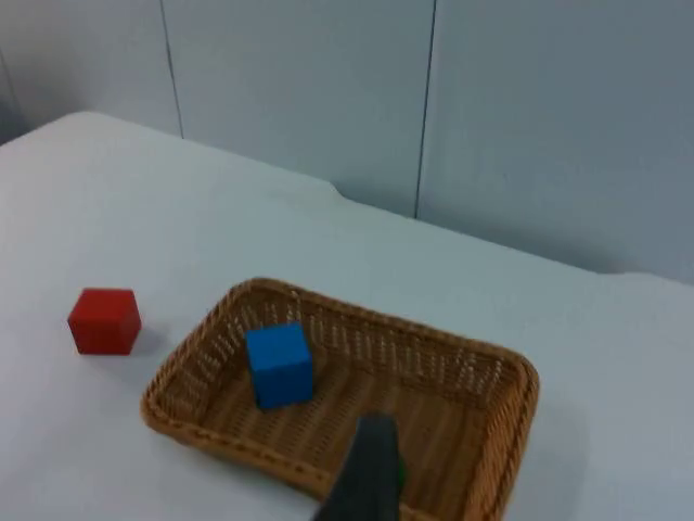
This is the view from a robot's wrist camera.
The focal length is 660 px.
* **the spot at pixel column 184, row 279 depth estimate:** 0.750 metres
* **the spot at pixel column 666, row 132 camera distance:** 0.679 metres
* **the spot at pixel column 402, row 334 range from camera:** 0.595 metres
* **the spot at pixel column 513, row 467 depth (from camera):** 0.481 metres
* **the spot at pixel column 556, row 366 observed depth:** 0.646 metres
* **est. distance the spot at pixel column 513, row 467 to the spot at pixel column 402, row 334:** 0.159 metres
